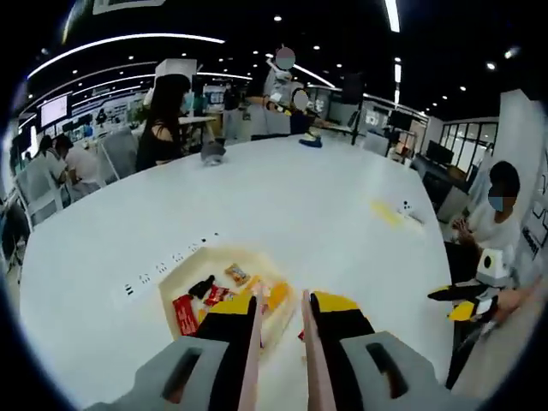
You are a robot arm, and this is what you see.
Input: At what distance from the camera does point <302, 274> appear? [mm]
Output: 327
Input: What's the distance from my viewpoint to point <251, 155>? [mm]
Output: 896
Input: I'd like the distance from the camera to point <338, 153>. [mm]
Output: 1182
